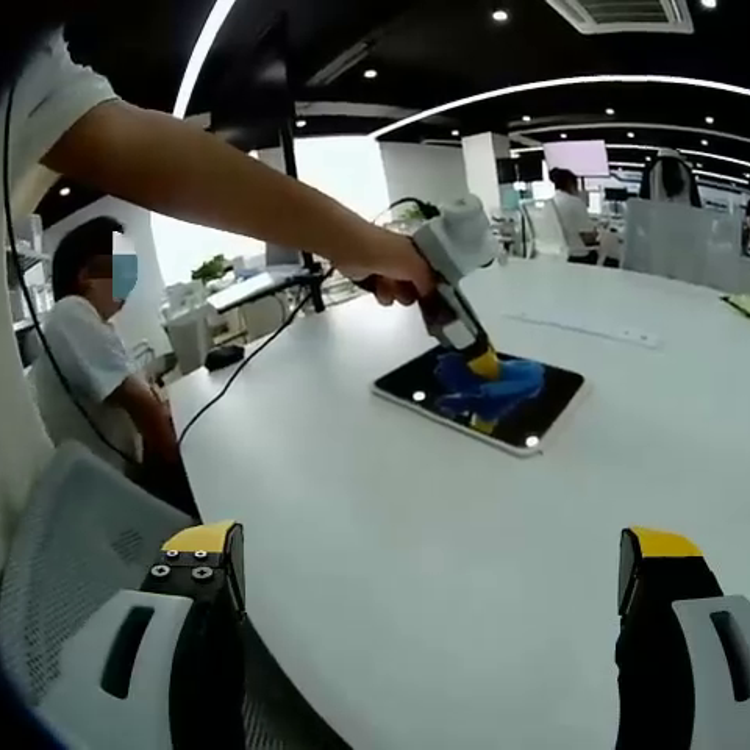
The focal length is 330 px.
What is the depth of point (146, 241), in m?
2.72
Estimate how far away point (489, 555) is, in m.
0.20
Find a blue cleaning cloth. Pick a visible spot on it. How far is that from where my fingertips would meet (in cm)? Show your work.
Where the fingertips would meet: at (440, 514), depth: about 12.8 cm
Blue cleaning cloth: at (488, 399), depth: about 35.4 cm
Forward = object depth - fingertip depth = 35.4 - 12.8 = 22.6 cm
Right of the fingertips: about 7.1 cm
Down from the fingertips: about -3.5 cm
Total distance = sqrt(forward^2 + right^2 + down^2) = sqrt(22.6^2 + 7.1^2 + (-3.5)^2) = 23.9 cm
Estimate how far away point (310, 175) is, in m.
4.00
